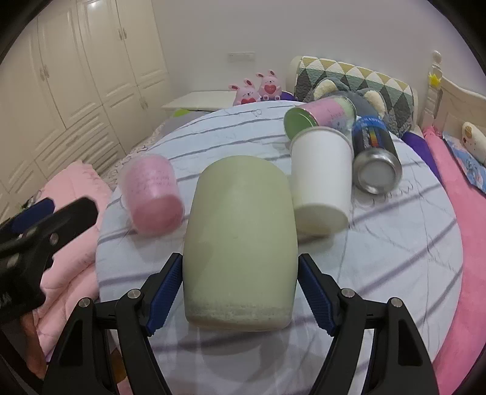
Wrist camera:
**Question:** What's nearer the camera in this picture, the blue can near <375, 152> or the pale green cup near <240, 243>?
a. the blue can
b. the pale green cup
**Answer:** b. the pale green cup

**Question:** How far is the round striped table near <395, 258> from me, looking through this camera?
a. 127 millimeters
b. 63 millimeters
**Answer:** a. 127 millimeters

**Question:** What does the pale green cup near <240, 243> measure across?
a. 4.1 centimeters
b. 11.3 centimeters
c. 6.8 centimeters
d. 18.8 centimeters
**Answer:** c. 6.8 centimeters

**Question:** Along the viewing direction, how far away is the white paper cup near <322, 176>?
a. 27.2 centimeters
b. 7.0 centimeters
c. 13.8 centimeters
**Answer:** c. 13.8 centimeters

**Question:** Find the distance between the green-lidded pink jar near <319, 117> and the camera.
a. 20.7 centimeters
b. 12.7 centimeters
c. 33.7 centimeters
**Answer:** a. 20.7 centimeters

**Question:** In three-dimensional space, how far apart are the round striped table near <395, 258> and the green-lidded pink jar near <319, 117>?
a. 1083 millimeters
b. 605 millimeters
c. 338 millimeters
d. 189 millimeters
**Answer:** d. 189 millimeters

